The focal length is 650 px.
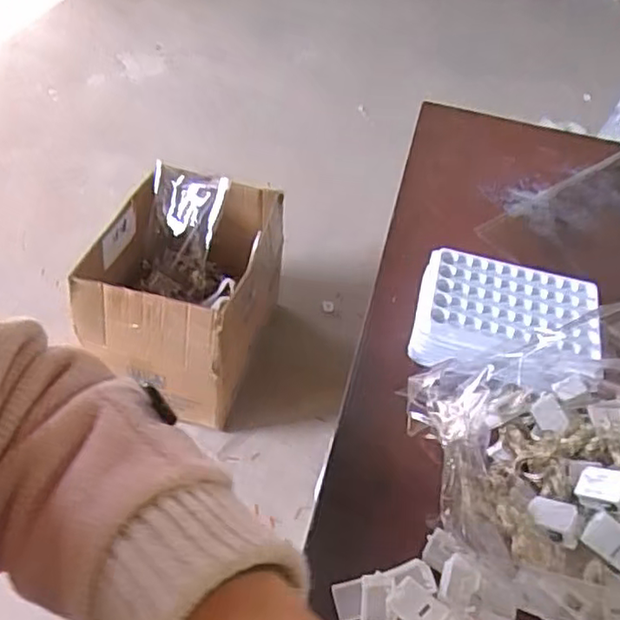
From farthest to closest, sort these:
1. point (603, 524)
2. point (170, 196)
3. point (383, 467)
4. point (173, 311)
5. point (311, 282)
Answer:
point (311, 282), point (170, 196), point (173, 311), point (383, 467), point (603, 524)

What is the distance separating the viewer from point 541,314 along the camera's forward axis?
0.475 metres

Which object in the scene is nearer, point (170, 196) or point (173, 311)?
point (173, 311)

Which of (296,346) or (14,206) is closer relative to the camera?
(296,346)

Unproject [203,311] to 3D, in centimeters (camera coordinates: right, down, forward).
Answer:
(-17.4, 0.2, 105.9)

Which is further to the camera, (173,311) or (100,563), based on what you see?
(173,311)

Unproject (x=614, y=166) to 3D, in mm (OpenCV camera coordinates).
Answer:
(323, -152, 687)

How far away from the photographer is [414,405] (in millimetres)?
378

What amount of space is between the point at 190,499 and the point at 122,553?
0.032m

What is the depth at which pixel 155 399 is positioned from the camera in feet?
1.037

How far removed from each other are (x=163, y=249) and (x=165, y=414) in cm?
101.7

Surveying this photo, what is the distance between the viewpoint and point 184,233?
1284 mm

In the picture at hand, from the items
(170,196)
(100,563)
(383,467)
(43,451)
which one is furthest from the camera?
(170,196)

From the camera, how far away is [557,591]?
1.110 ft

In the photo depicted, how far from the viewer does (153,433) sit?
29.2 centimetres

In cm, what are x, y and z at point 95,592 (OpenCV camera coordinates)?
(-8.2, 10.8, 24.8)

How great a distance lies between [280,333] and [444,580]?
1.071 m

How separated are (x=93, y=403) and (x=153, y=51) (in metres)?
2.303

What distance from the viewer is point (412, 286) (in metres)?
0.523

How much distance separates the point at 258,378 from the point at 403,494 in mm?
1009

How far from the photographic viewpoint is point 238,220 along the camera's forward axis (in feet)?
4.452

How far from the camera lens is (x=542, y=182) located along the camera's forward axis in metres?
0.647

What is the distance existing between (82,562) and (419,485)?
21.1 cm
